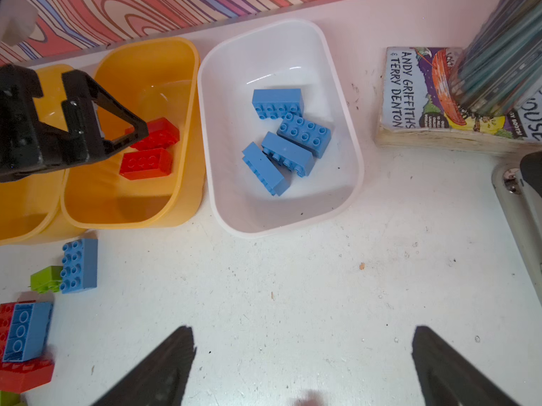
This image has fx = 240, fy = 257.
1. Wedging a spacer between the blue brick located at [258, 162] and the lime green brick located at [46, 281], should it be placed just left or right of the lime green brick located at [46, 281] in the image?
Right.
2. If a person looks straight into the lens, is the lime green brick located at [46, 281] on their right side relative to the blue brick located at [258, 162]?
Yes.
